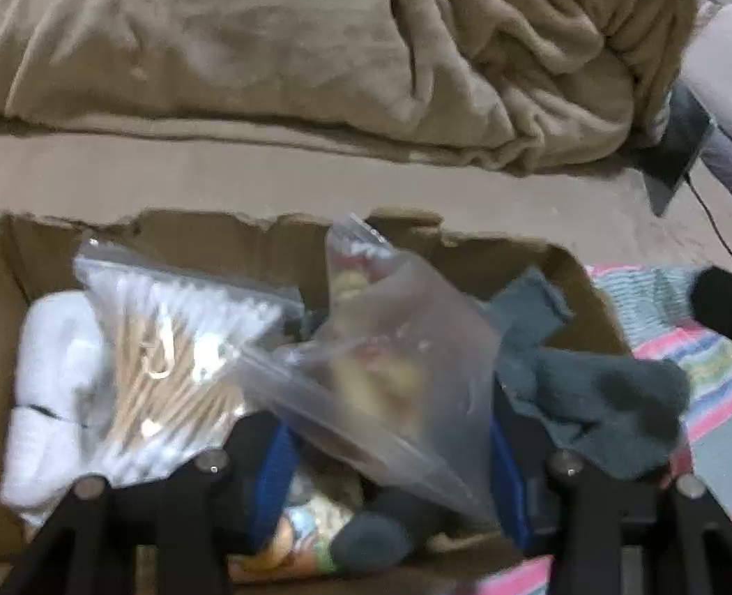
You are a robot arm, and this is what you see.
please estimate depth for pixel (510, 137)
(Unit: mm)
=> 370 millimetres
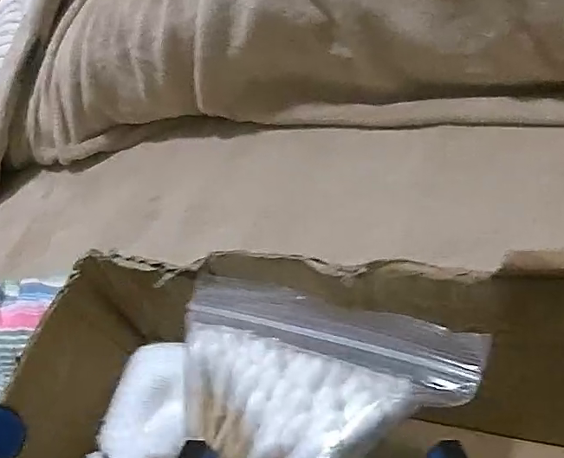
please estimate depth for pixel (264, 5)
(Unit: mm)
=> 299 millimetres
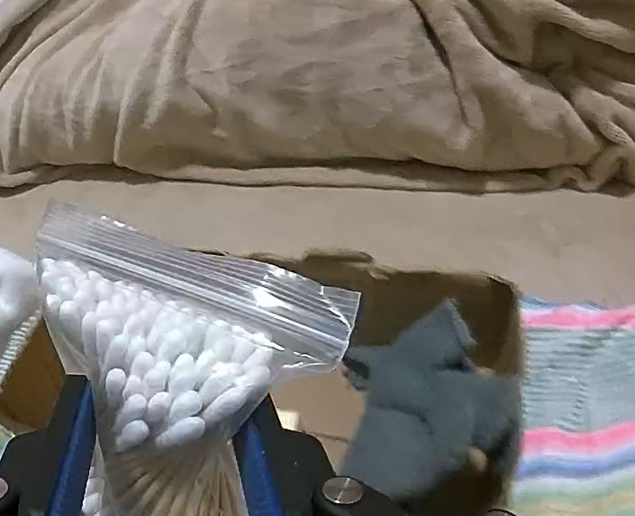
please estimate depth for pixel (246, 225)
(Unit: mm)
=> 446 millimetres
